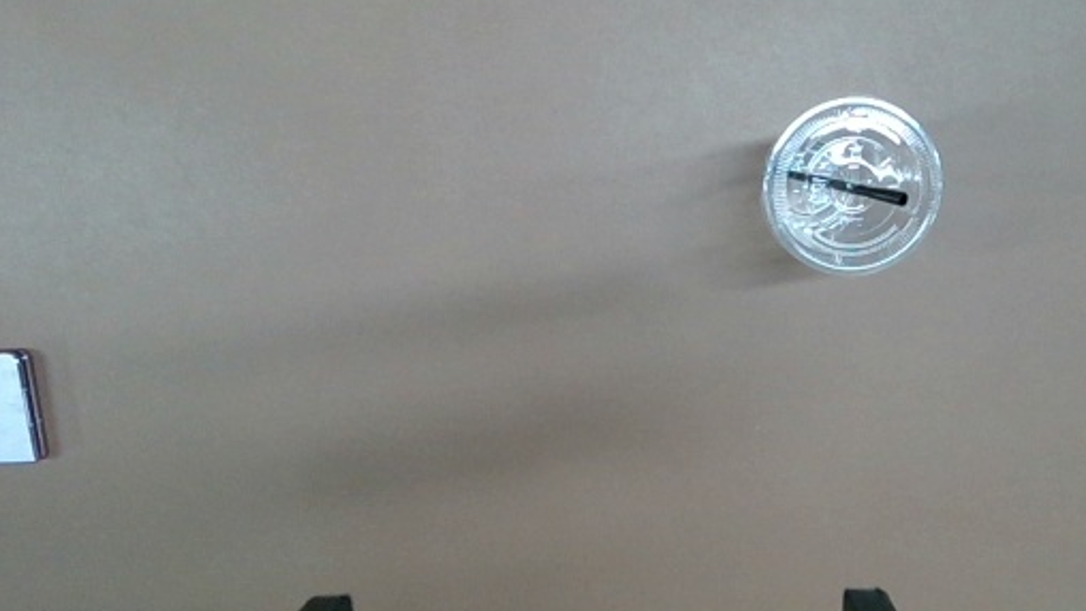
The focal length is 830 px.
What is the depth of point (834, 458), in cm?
62.6
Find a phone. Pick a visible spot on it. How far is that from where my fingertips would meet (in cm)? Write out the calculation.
Where the fingertips would meet: pixel (600, 605), depth: about 16.4 cm
Phone: pixel (3, 406), depth: about 61.0 cm
Forward = object depth - fingertip depth = 61.0 - 16.4 = 44.6 cm
Right of the fingertips: about -47.5 cm
Down from the fingertips: about 1.7 cm
Straight-line distance = sqrt(forward^2 + right^2 + down^2) = sqrt(44.6^2 + (-47.5)^2 + 1.7^2) = 65.2 cm
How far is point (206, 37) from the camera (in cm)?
58.1
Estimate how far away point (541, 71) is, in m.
0.582
